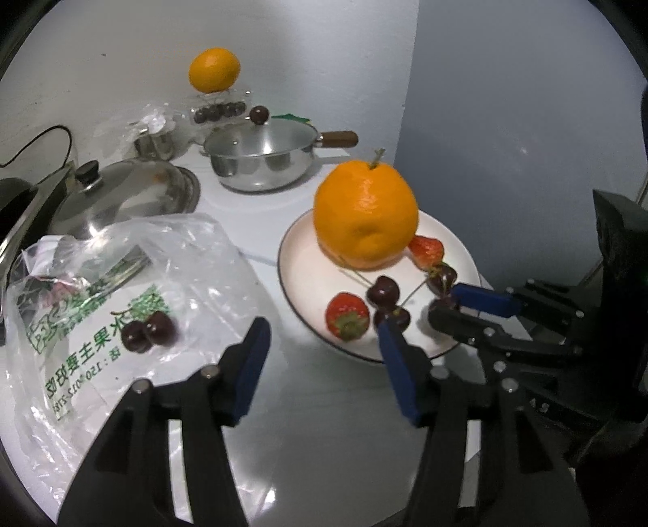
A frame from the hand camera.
Input: A tool is carried from the steel saucepan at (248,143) straight over to the large orange at (365,209). Does it head right or left in the picture?
Output: Right.
Input: If the steel saucepan were nudged slightly rightward in the image, would it get farther sideways from the large orange at (365,209)?
Output: No.
Input: Rebuilding this photo as paper cutout layers, should the wooden handle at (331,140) be placed in front of the large orange at (365,209)?
Output: No.
